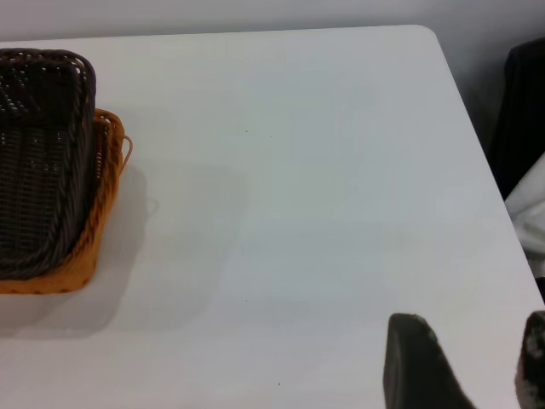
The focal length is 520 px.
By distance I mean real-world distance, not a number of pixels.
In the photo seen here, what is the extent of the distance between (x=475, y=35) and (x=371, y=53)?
0.210 m

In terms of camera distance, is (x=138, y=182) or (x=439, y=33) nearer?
(x=138, y=182)

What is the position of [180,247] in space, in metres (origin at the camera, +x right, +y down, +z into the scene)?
(-0.092, 0.040, 0.540)

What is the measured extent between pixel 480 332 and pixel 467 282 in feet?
0.170

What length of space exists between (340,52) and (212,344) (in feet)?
1.438

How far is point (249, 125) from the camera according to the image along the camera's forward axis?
637 mm

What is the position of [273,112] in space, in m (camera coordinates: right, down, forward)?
(0.007, -0.122, 0.650)

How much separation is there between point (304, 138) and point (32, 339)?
36.2cm

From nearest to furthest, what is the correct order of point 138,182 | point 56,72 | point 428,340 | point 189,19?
point 428,340 < point 56,72 < point 138,182 < point 189,19

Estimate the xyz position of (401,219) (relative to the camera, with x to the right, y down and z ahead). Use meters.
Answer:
(0.144, 0.011, 0.560)

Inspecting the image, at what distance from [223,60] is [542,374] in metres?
0.645

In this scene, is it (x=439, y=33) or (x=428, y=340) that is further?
(x=439, y=33)

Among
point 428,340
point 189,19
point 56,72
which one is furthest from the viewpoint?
point 189,19

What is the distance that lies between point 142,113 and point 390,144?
1.002ft

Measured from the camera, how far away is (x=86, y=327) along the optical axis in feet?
1.615

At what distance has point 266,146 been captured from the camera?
618mm

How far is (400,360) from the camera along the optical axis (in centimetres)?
11.8

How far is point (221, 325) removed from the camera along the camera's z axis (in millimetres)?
493

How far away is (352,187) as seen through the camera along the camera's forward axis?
1.917ft

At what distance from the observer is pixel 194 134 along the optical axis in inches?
24.72

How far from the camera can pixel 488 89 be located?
2.976 feet

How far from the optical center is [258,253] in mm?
537
